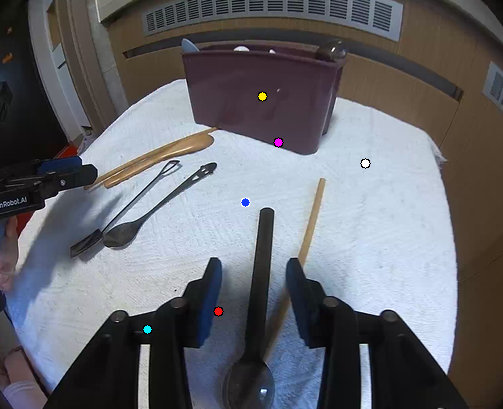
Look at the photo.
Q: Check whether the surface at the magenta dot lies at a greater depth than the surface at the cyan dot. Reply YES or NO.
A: YES.
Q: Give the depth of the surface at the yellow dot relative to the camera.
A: 7.5 inches.
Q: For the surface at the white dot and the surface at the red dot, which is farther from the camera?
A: The surface at the white dot.
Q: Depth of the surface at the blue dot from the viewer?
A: 7.1 inches.
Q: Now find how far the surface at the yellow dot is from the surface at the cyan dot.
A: 8.3 inches.
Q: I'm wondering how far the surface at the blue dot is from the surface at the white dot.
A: 5.8 inches.
